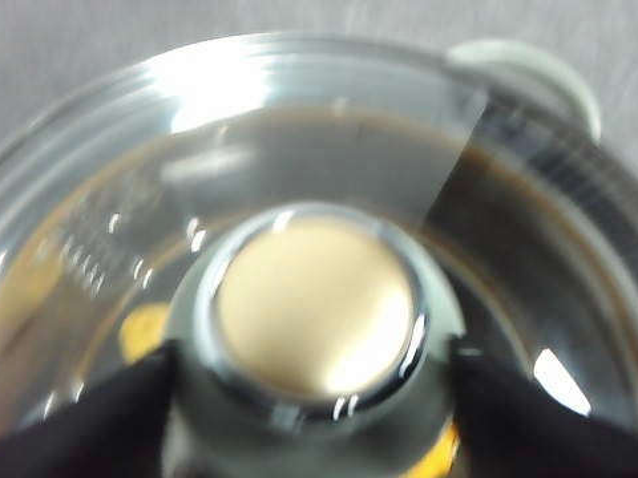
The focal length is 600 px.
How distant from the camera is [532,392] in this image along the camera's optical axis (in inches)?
4.07

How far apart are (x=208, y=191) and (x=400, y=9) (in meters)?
0.254

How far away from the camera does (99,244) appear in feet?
0.671

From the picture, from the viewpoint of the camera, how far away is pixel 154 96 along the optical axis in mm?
207

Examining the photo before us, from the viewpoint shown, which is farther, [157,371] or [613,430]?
[157,371]

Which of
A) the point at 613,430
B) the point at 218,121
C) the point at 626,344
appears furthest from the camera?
the point at 218,121

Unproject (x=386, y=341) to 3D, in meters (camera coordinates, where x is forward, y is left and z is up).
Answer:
(0.114, -0.013, -0.019)

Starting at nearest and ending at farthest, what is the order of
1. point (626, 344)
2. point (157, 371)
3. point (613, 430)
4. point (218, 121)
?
point (613, 430)
point (157, 371)
point (626, 344)
point (218, 121)

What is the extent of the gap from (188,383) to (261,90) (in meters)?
0.122

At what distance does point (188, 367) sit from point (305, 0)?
13.55 inches

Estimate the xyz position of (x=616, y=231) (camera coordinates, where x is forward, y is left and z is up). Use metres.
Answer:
(0.198, -0.097, 0.002)

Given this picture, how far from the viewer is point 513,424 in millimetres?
99

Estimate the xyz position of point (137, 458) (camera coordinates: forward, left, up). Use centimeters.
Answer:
(10.7, 3.2, -3.9)

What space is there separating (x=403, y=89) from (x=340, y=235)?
109 millimetres

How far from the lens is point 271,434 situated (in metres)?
0.116

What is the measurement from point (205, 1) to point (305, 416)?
0.364 meters

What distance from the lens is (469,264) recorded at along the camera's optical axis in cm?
21.5

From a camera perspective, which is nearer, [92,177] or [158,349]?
[158,349]

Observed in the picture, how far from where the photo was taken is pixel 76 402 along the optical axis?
0.100 m

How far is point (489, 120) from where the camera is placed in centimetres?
21.3

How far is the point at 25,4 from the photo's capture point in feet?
1.347

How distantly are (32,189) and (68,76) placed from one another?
219 millimetres

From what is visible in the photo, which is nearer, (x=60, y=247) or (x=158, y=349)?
(x=158, y=349)
